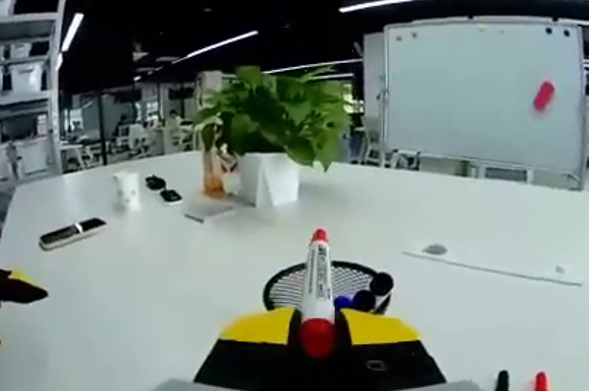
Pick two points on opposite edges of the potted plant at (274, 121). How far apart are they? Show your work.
Actual span ≈ 25.4 cm
Edges: (236, 81), (314, 163)
Span in the image = √((314 − 236)² + (163 − 81)²) = 113 px
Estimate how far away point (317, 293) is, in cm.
12.4
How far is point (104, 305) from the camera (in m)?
0.308
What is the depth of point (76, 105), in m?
3.937
